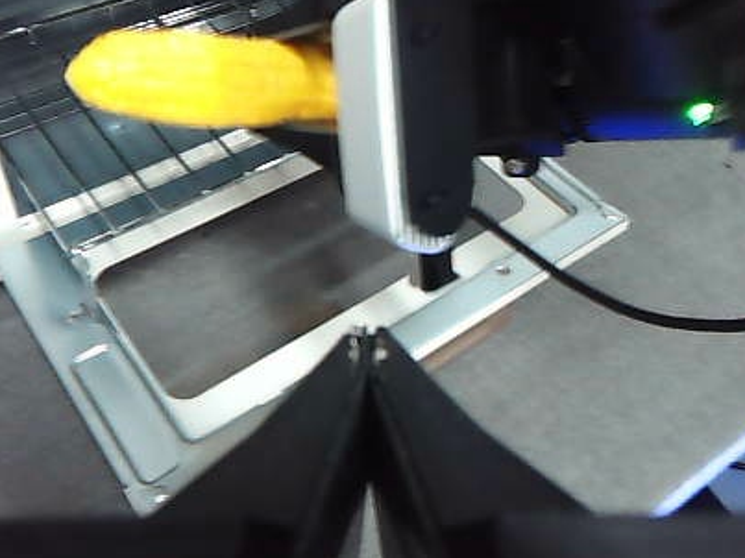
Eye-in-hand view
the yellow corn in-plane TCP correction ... 57 mm left, then 12 mm up
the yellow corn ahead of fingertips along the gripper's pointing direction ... 146 mm
